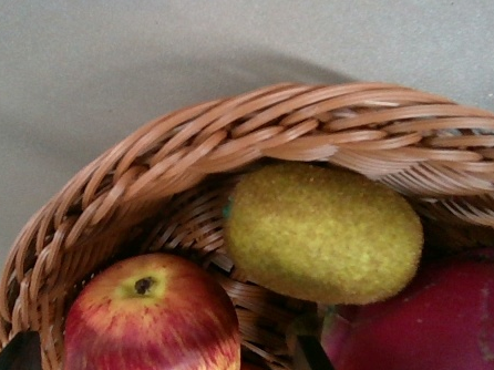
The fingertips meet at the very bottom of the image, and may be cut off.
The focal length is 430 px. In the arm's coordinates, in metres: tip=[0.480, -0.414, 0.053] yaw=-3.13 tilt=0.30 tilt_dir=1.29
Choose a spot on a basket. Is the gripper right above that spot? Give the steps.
Basket: at (171, 164)
Where the gripper would land: (168, 359)
Error right in the picture ~ 0.005 m
Error up in the picture ~ 0.081 m
Picture right, in the arm's axes = (cos(yaw), sin(yaw)) = (cos(-3.13), sin(-3.13)) = (-1.000, -0.012)
Picture up, in the arm's axes = (-sin(yaw), cos(yaw)) = (0.012, -1.000)
Move = error right * picture right + error up * picture up = 0.005 * (-1.000, -0.012) + 0.081 * (0.012, -1.000) = (-0.004, -0.081) m
Target = tip + move = (0.480, -0.414) + (-0.004, -0.081) = (0.476, -0.495) m
Length of the move = sqrt((-0.004)**2 + (-0.081)**2) = 0.081 m
Lined up (within 0.02 m)? 0.081 >= 0.02, so no
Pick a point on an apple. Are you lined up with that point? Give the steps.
Apple: at (151, 351)
Where the gripper would land: (168, 359)
Error right in the picture ~ -0.003 m
Error up in the picture ~ 0.018 m
Picture right, in the arm's axes = (cos(yaw), sin(yaw)) = (cos(-3.13), sin(-3.13)) = (-1.000, -0.012)
Picture up, in the arm's axes = (-sin(yaw), cos(yaw)) = (0.012, -1.000)
Move = error right * picture right + error up * picture up = -0.003 * (-1.000, -0.012) + 0.018 * (0.012, -1.000) = (0.003, -0.018) m
Target = tip + move = (0.480, -0.414) + (0.003, -0.018) = (0.483, -0.432) m
Length of the move = sqrt(0.003**2 + (-0.018)**2) = 0.018 m
Lined up (within 0.02 m)? 0.018 < 0.02, so yes
